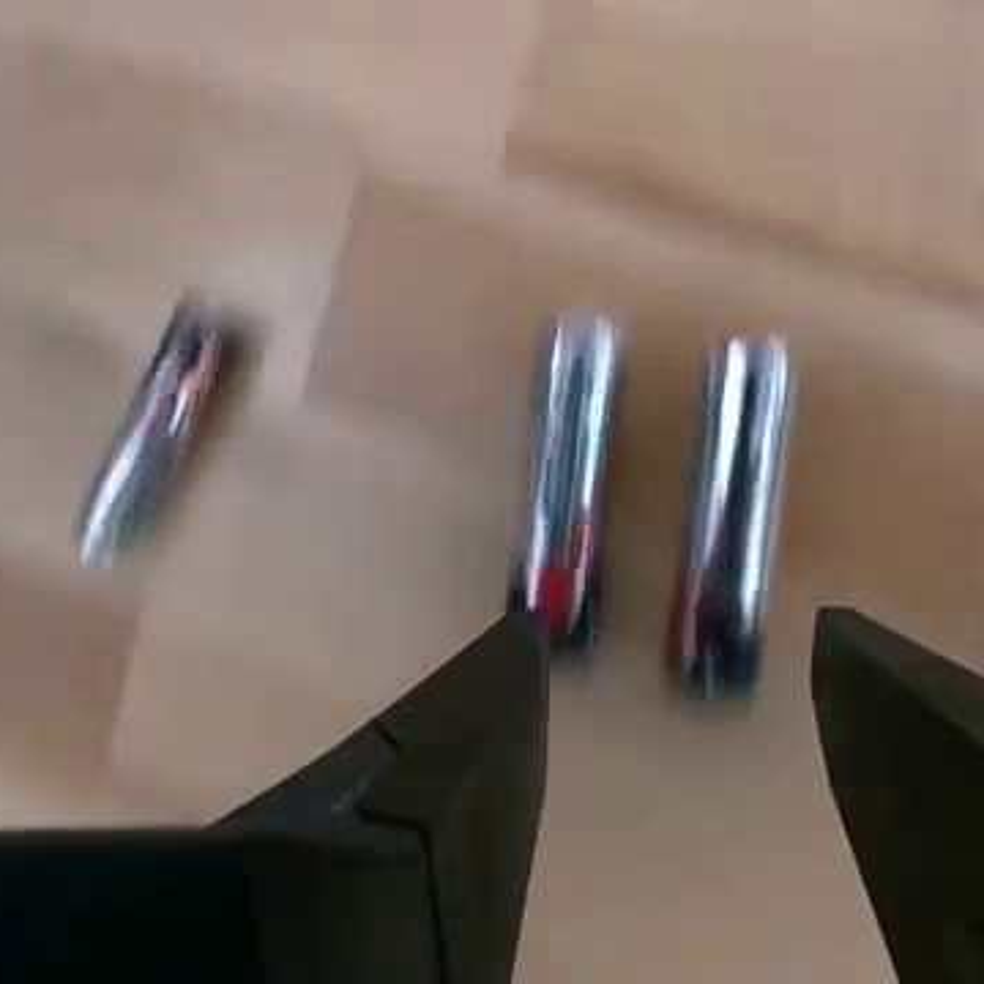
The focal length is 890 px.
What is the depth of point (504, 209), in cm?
14.2
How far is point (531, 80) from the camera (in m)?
0.139
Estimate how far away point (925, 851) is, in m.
0.076
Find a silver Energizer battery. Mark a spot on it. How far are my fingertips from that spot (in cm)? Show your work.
Where the fingertips would meet: at (684, 647), depth ≈ 10.9 cm
Silver Energizer battery: at (722, 569), depth ≈ 13.3 cm
Forward = object depth - fingertip depth = 13.3 - 10.9 = 2.4 cm
Right of the fingertips ≈ 0.8 cm
Down from the fingertips ≈ -0.7 cm
Distance = √(forward² + right² + down²) = √(2.4² + 0.8² + (-0.7)²) = 2.6 cm
